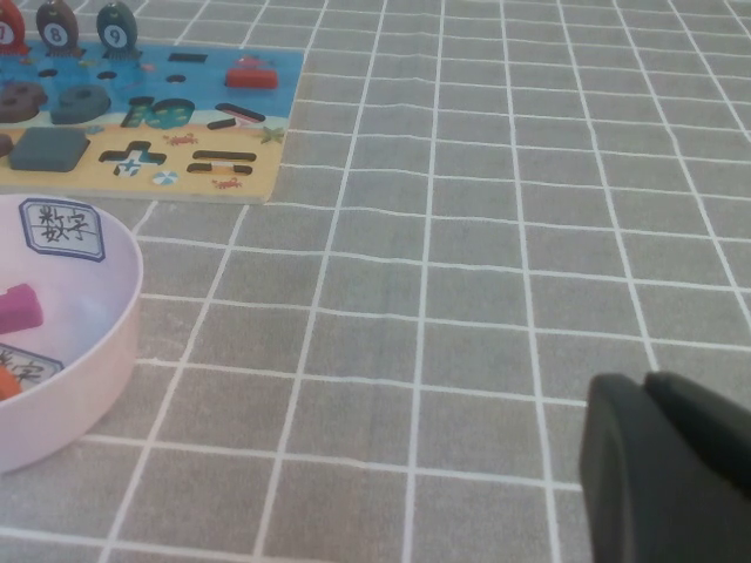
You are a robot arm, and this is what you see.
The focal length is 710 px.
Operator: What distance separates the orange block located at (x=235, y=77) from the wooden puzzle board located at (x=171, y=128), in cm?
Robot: 6.7
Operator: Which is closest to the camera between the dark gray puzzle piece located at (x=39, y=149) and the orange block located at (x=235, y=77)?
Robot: dark gray puzzle piece
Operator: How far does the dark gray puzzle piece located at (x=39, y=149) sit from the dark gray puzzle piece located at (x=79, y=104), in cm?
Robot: 5.2
